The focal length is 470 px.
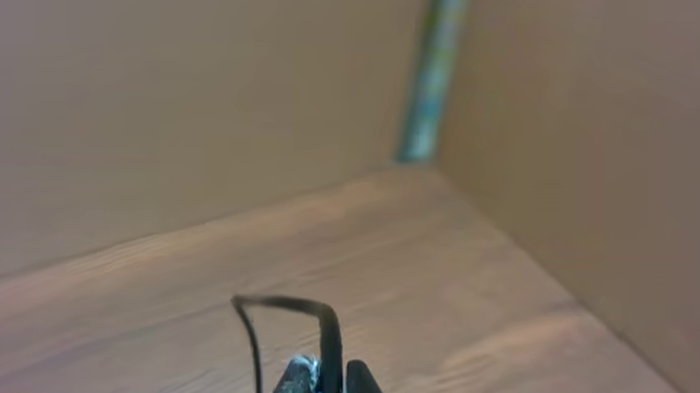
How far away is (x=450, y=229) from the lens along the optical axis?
0.761 meters

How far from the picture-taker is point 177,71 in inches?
22.94

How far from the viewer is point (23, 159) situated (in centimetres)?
54.8

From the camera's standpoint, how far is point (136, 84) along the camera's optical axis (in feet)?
1.856

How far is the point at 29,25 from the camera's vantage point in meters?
0.476

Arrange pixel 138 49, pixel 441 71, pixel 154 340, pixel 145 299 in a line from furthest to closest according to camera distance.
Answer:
1. pixel 441 71
2. pixel 145 299
3. pixel 154 340
4. pixel 138 49

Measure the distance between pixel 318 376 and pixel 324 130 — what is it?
69.4 centimetres

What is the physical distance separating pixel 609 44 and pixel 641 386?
408 mm

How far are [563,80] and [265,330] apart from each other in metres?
0.492

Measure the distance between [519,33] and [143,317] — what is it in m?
0.620

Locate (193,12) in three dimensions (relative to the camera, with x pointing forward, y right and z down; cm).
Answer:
(55.0, -18.4, -21.6)

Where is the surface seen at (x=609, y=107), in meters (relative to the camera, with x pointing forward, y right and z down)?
(0.551, 0.301, -0.103)

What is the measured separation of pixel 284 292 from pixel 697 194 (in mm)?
498

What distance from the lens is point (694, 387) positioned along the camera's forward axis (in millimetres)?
561

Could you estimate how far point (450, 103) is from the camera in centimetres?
79.5

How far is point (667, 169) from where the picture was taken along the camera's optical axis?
514 millimetres

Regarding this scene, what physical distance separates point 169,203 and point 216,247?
0.095 meters

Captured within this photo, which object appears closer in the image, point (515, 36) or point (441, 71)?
point (515, 36)

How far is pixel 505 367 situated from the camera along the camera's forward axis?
57.6 cm

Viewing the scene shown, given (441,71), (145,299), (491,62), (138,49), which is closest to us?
(138,49)

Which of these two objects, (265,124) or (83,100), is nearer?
(83,100)

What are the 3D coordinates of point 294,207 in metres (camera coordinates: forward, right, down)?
(0.781, -0.093, 0.018)

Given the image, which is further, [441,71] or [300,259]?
[441,71]
